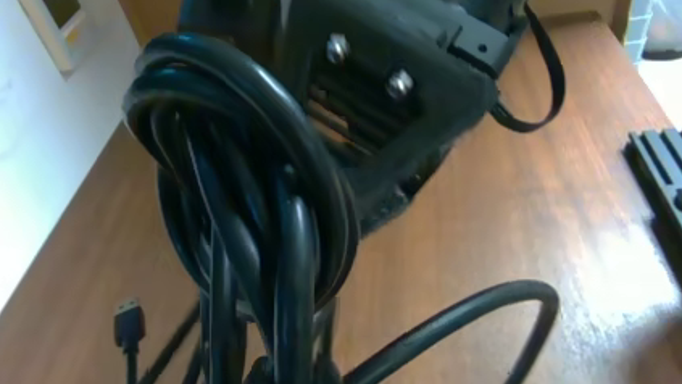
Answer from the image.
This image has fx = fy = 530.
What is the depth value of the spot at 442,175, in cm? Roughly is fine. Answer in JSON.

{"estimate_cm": 65}

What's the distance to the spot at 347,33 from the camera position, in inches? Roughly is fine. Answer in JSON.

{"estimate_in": 6}

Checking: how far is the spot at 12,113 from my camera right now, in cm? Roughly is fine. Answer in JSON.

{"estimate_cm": 65}

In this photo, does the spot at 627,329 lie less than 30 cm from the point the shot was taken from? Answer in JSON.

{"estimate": false}

